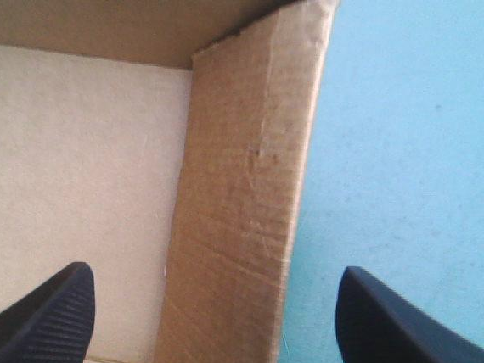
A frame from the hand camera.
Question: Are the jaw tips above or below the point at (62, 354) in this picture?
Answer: In the picture, the jaw tips are above the point at (62, 354).

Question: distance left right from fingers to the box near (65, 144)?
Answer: Roughly 8.8 centimeters left.

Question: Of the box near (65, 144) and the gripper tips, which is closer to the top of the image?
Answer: The box near (65, 144) is nearer the top of the image than the gripper tips.

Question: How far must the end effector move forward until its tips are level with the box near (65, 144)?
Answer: Estimated 14.0 centimeters.

